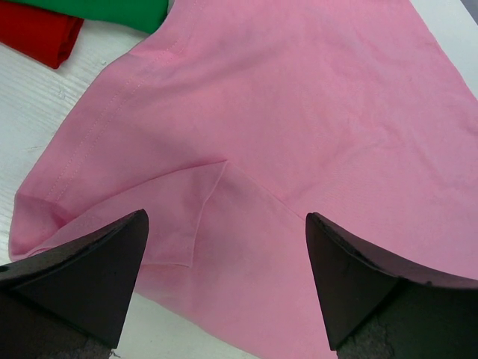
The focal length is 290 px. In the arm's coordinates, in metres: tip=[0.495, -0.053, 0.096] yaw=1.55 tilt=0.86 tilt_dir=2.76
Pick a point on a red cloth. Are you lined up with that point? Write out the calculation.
Red cloth: at (41, 34)
Where the gripper would land if lowered vertically: (193, 196)
Error right in the image ≈ -0.088 m
Error up in the image ≈ 0.094 m
Image right, in the arm's axes = (cos(yaw), sin(yaw)) = (cos(1.55), sin(1.55)) = (0.021, 1.000)
Image up, in the arm's axes = (-sin(yaw), cos(yaw)) = (-1.000, 0.021)
Move = error right × image right + error up × image up = -0.088 × (0.021, 1.000) + 0.094 × (-1.000, 0.021) = (-0.096, -0.086) m
Goal = tip + move = (0.495, -0.053) + (-0.096, -0.086) = (0.399, -0.139) m
Distance to move = √((-0.096)² + (-0.086)²) = 0.129 m
Lined up (within 0.02 m)? 0.129 ≥ 0.02, so no
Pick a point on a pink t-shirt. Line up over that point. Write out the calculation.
Pink t-shirt: at (299, 112)
Where the gripper would land if lowered vertically: (193, 196)
Error right in the image ≈ 0.089 m
Error up in the image ≈ 0.066 m
Image right, in the arm's axes = (cos(yaw), sin(yaw)) = (cos(1.55), sin(1.55)) = (0.021, 1.000)
Image up, in the arm's axes = (-sin(yaw), cos(yaw)) = (-1.000, 0.021)
Move = error right × image right + error up × image up = 0.089 × (0.021, 1.000) + 0.066 × (-1.000, 0.021) = (-0.064, 0.090) m
Goal = tip + move = (0.495, -0.053) + (-0.064, 0.090) = (0.431, 0.037) m
Distance to move = √((-0.064)² + 0.090²) = 0.110 m
Lined up to begin with (within 0.02 m)? 0.110 ≥ 0.02, so no
